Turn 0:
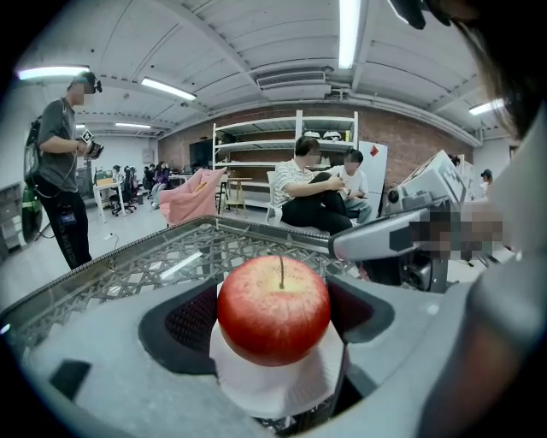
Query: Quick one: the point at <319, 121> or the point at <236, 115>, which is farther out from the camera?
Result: The point at <236, 115>
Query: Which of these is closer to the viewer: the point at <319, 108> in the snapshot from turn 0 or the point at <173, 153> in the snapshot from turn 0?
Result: The point at <319, 108> in the snapshot from turn 0
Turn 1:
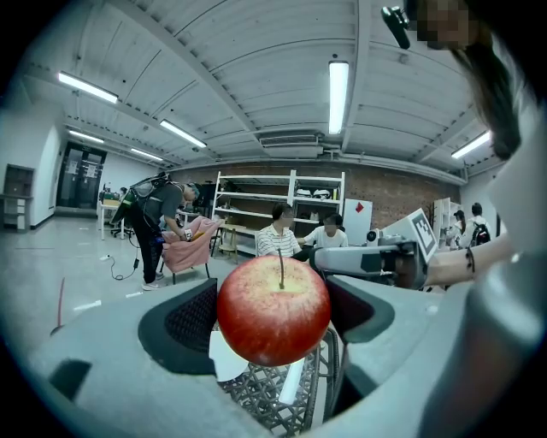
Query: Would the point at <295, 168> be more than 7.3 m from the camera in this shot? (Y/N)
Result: N
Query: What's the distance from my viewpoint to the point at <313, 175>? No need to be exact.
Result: 3.2 m
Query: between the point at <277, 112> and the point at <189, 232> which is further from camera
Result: The point at <277, 112>
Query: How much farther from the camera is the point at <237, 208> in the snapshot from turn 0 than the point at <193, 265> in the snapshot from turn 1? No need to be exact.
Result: 1.5 m
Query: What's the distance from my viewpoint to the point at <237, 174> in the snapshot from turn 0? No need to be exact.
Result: 3.0 m
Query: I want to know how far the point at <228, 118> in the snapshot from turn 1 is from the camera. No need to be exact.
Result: 2.3 m
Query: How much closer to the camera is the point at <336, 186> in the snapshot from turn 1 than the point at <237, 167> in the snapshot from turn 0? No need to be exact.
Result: 0.6 m
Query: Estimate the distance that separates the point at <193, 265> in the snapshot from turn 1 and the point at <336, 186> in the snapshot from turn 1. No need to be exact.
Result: 3.0 m
